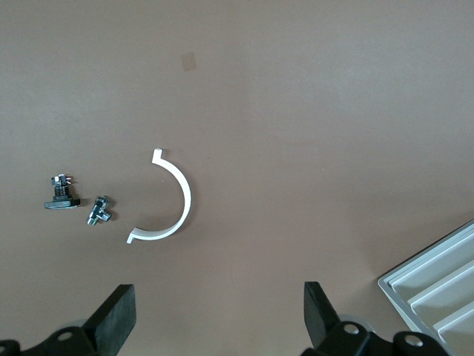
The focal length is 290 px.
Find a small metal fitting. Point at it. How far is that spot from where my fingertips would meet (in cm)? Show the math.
Where the fingertips would meet: at (221, 289), depth: about 16.4 cm
Small metal fitting: at (99, 213), depth: about 55.2 cm
Forward = object depth - fingertip depth = 55.2 - 16.4 = 38.8 cm
Right of the fingertips: about -26.0 cm
Down from the fingertips: about 0.0 cm
Total distance = sqrt(forward^2 + right^2 + down^2) = sqrt(38.8^2 + (-26.0)^2 + 0.0^2) = 46.7 cm
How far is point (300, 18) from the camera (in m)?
0.494
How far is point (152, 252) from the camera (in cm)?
58.4
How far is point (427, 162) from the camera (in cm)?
53.8
